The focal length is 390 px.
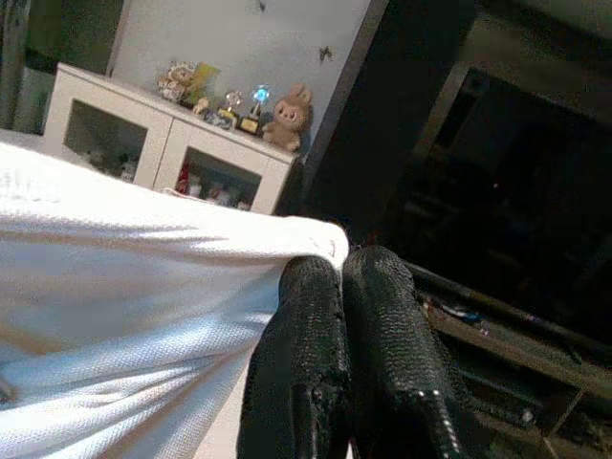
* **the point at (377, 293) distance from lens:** 2.9 inches
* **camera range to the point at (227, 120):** 44.5 inches
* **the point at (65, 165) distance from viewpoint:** 3.2 inches
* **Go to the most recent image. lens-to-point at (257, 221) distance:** 3.7 inches
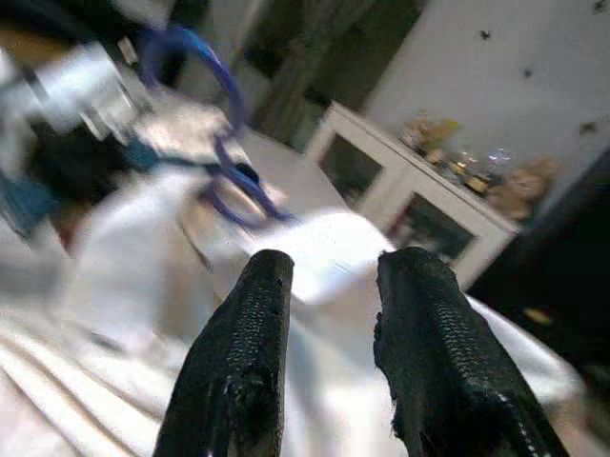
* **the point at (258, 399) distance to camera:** 2.2 inches
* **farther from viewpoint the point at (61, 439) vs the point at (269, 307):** the point at (61, 439)
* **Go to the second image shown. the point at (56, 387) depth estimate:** 7.9 inches
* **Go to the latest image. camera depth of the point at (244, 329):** 2.5 inches
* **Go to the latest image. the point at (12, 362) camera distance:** 7.8 inches
